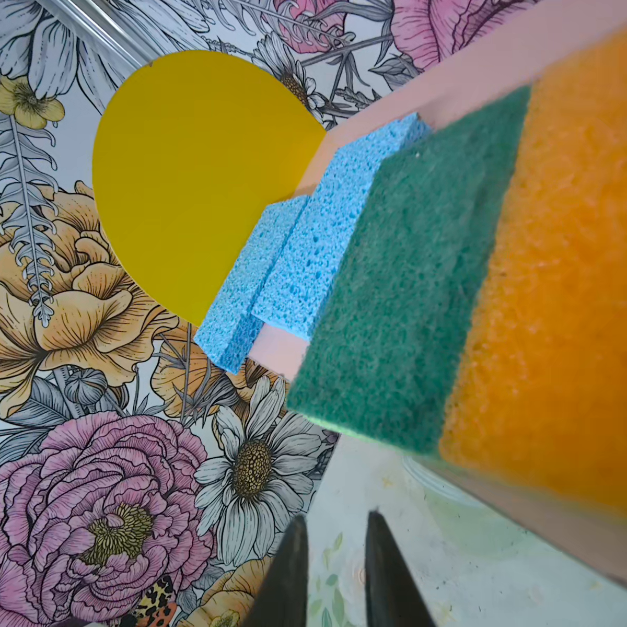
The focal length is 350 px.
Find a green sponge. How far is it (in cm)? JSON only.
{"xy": [378, 373], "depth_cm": 10.6}
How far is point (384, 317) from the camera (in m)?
0.114
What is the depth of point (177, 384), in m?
0.585
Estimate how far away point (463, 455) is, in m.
0.077
